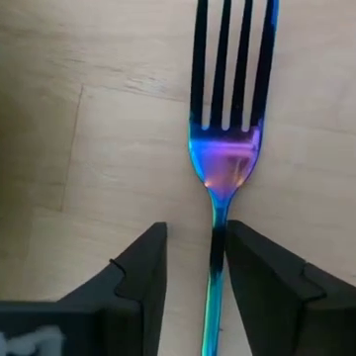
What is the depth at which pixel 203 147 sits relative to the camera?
0.10 meters

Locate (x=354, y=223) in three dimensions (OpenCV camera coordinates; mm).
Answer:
(58, 15, 105)

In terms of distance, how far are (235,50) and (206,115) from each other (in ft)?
0.07

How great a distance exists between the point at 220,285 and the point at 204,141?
49 millimetres

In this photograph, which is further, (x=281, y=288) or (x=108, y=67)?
(x=108, y=67)

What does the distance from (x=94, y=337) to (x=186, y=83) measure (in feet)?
0.30

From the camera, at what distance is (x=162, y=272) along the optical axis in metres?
0.08

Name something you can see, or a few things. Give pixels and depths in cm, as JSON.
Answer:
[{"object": "fork", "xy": [226, 158], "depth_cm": 10.2}]

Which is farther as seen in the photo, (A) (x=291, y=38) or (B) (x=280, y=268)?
(A) (x=291, y=38)

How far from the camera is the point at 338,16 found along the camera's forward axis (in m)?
0.10

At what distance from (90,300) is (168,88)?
77 mm

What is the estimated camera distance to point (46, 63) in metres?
0.12

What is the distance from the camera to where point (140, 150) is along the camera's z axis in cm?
11.4

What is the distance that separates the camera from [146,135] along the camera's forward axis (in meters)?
0.11

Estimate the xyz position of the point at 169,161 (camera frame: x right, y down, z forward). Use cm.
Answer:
(-0.3, -0.6, 11.3)

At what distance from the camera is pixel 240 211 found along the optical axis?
0.11 meters

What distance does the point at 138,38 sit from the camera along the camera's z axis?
4.38 inches
